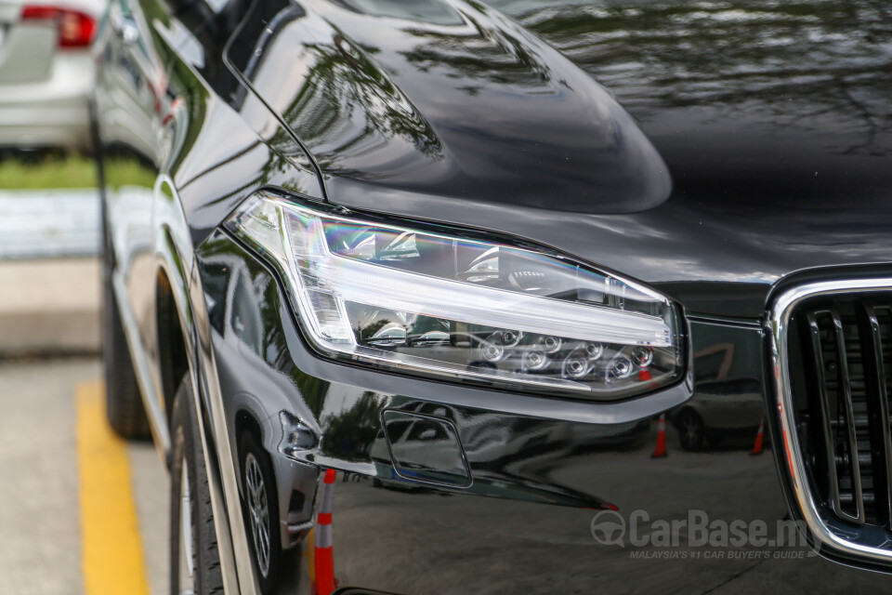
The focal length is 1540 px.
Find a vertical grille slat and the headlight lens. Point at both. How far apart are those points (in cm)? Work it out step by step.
Vertical grille slat: pixel (837, 414), depth ≈ 202.6 cm
Headlight lens: pixel (461, 303), depth ≈ 200.8 cm
Difference across the image ≈ 51.5 cm
Depth difference = 202.6 - 200.8 = 1.8 cm
Total distance = √(difference across the image² + depth difference²) = √(51.5² + 1.8²) = 51.5 cm
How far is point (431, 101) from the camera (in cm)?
215.2
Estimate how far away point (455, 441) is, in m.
1.944
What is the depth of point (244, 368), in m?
2.019
